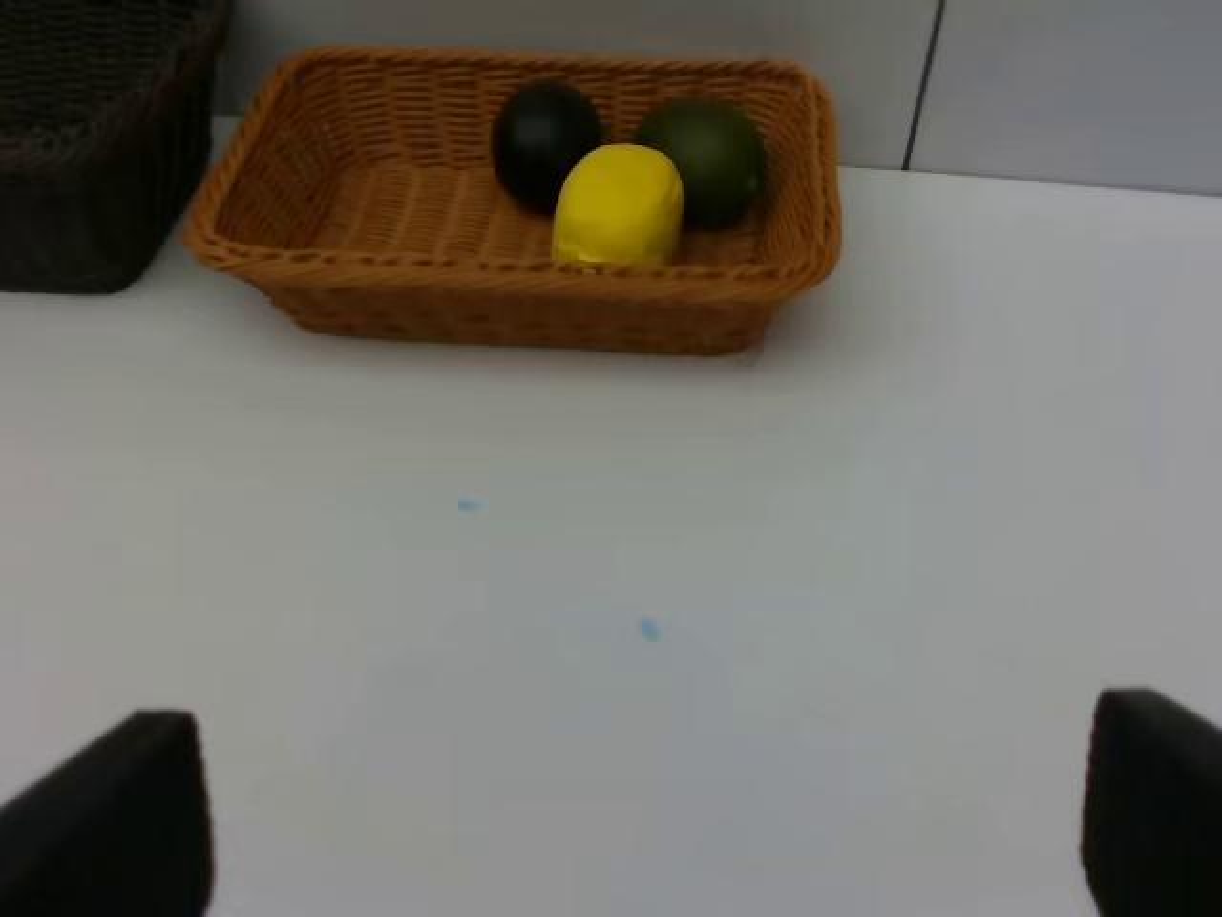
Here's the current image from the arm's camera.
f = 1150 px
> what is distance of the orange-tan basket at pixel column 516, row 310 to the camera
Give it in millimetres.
around 517 mm
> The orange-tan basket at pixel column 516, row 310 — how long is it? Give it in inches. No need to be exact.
around 12 in
